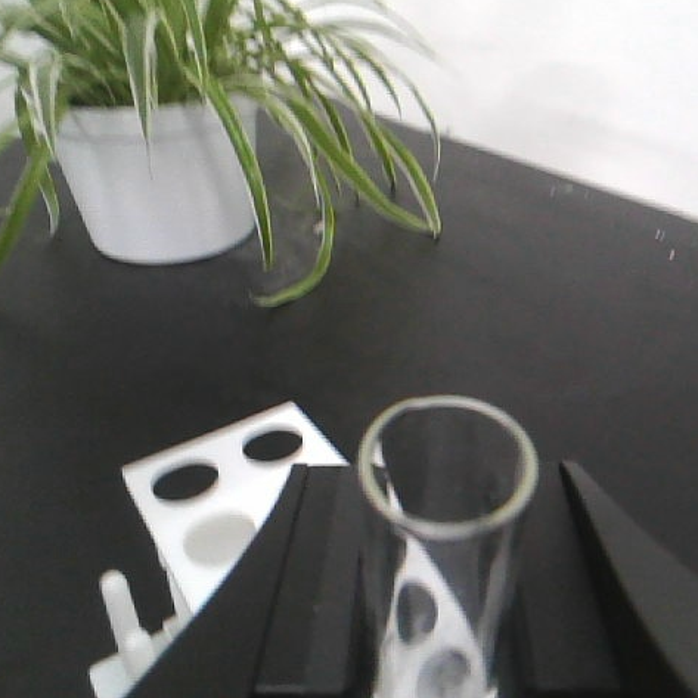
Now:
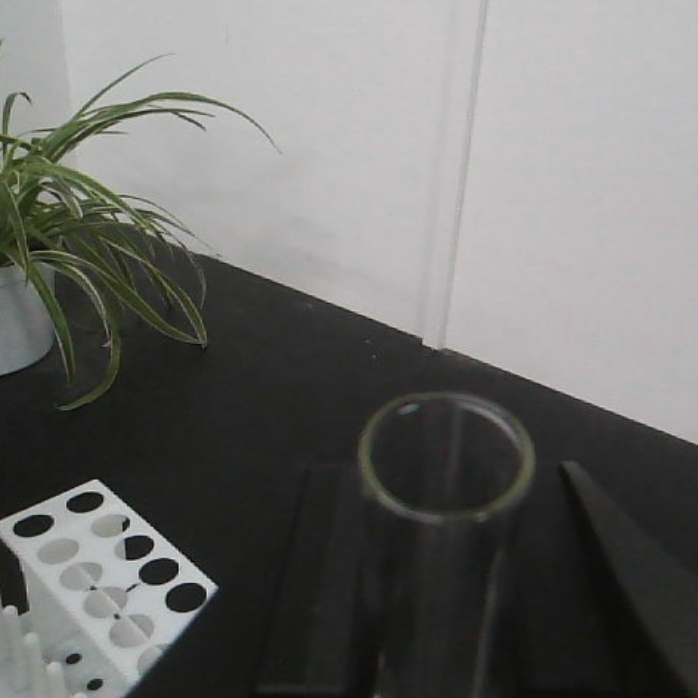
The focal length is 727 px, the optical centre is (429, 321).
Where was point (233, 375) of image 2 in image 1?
[477, 272]
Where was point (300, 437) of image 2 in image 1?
[577, 365]
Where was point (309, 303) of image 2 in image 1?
[571, 185]
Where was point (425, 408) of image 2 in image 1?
on the gripper
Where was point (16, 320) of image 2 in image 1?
[209, 186]
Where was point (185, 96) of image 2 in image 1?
out of view
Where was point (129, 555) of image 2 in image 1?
hidden
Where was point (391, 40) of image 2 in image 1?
out of view
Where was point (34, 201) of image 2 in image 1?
[225, 12]
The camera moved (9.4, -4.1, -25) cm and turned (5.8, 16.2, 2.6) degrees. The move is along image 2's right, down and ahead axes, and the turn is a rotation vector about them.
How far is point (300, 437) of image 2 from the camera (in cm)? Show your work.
In image 1: (577, 365)
Lens distortion: small
Corrected for the turn = (577, 365) rotated by (-5.8, -16.2, -2.6) degrees = (373, 437)
Parallax in x = 373 − 300 = 73 px
Pixels from centre = 373 − 429 = -56 px
Depth = (focal length × move right − pixels from centre × move ahead) ÷ parallax = (727 × 9.4 − (-56) × (-25)) ÷ 73 = (6833.8 − 1400) ÷ 73 = 5433.8 ÷ 73 = 74.4 cm
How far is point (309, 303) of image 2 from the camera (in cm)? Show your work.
In image 1: (571, 185)
Lens distortion: small
Corrected for the turn = (571, 185) rotated by (-5.8, -16.2, -2.6) degrees = (358, 260)
Parallax in x = 358 − 309 = 49 px
Pixels from centre = 358 − 429 = -71 px
Depth = (focal length × move right − pixels from centre × move ahead) ÷ parallax = (727 × 9.4 − (-71) × (-25)) ÷ 49 = (6833.8 − 1775) ÷ 49 = 5058.8 ÷ 49 = 103.2 cm
